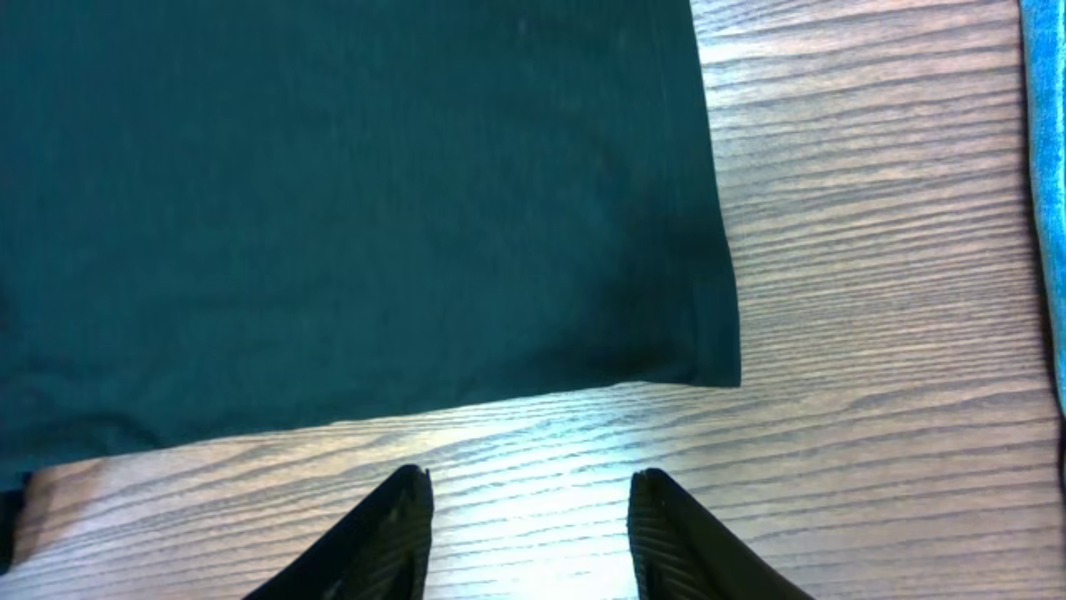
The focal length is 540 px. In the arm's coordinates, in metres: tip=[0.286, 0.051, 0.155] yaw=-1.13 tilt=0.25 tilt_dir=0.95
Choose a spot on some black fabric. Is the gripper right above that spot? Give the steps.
Black fabric: at (360, 200)
Going straight down, the gripper lands at: (574, 301)
Offset right in the picture ≈ -0.104 m
Offset up in the picture ≈ 0.046 m
Picture right, in the arm's axes = (cos(yaw), sin(yaw)) = (cos(-1.13), sin(-1.13)) = (0.427, -0.904)
Picture up, in the arm's axes = (-sin(yaw), cos(yaw)) = (0.904, 0.427)
Move = offset right × picture right + offset up × picture up = -0.104 × (0.427, -0.904) + 0.046 × (0.904, 0.427) = (-0.003, 0.114) m
Goal = tip + move = (0.286, 0.051) + (-0.003, 0.114) = (0.283, 0.165) m
Distance to move = √((-0.003)² + 0.114²) = 0.114 m
Lined up (within 0.02 m)? 0.114 ≥ 0.02, so no
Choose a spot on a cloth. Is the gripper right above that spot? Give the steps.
Cloth: at (1050, 217)
Going straight down, the gripper lands at: (574, 301)
Offset right in the picture ≈ 0.182 m
Offset up in the picture ≈ 0.043 m
Picture right, in the arm's axes = (cos(yaw), sin(yaw)) = (cos(-1.13), sin(-1.13)) = (0.427, -0.904)
Picture up, in the arm's axes = (-sin(yaw), cos(yaw)) = (0.904, 0.427)
Move = offset right × picture right + offset up × picture up = 0.182 × (0.427, -0.904) + 0.043 × (0.904, 0.427) = (0.117, -0.146) m
Goal = tip + move = (0.286, 0.051) + (0.117, -0.146) = (0.403, -0.095) m
Distance to move = √(0.117² + (-0.146)²) = 0.187 m
Lined up (within 0.02 m)? 0.187 ≥ 0.02, so no
